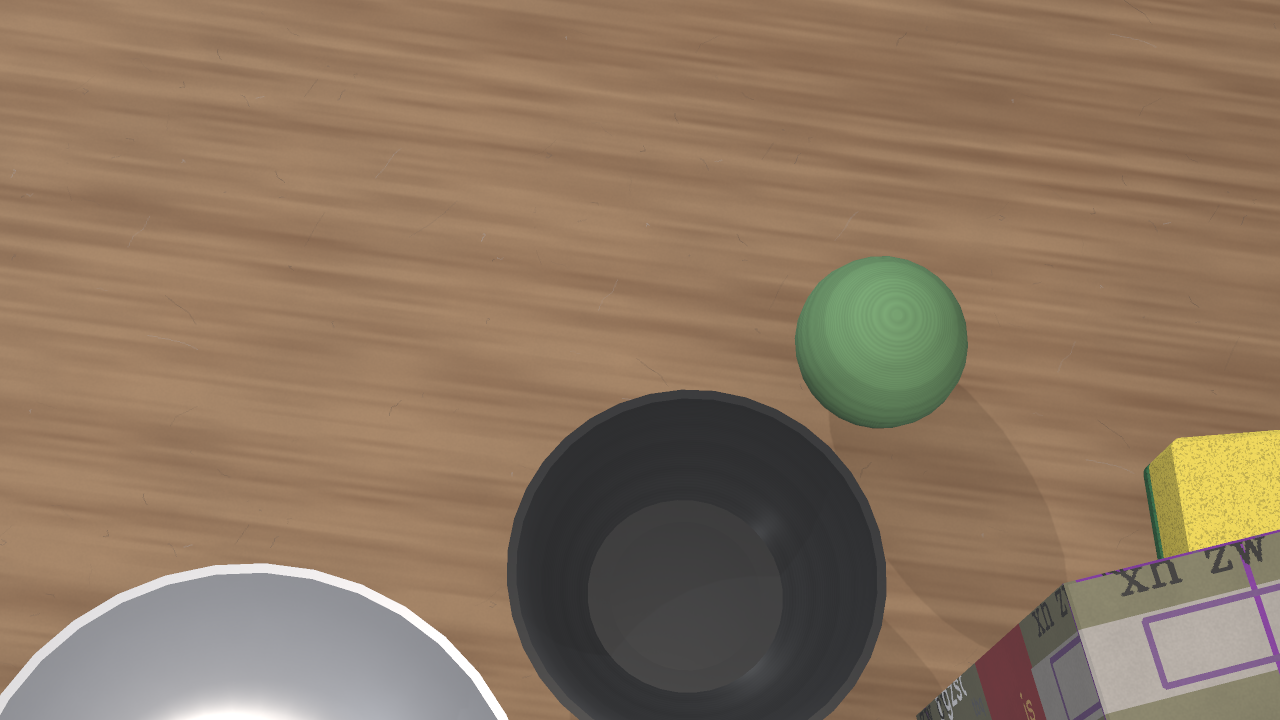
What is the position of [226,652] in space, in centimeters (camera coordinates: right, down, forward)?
(-13.0, 9.2, 87.8)

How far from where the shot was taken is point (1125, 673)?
721mm

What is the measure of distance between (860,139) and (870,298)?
0.312 ft

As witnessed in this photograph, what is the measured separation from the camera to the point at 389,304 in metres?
0.934

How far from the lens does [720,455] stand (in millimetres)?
914

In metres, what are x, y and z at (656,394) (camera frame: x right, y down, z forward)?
(0.005, 0.011, 0.896)

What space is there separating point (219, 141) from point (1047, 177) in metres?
0.286

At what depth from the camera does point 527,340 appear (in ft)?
3.069

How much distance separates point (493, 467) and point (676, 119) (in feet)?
0.461

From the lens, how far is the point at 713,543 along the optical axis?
91.7 centimetres

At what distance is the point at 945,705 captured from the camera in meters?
0.870

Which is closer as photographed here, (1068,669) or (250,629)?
(1068,669)

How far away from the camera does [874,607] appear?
88.3cm

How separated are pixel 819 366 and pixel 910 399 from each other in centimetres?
3.1

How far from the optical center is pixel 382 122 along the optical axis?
953 mm

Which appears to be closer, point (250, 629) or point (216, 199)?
point (250, 629)

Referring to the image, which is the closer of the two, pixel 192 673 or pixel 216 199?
pixel 192 673
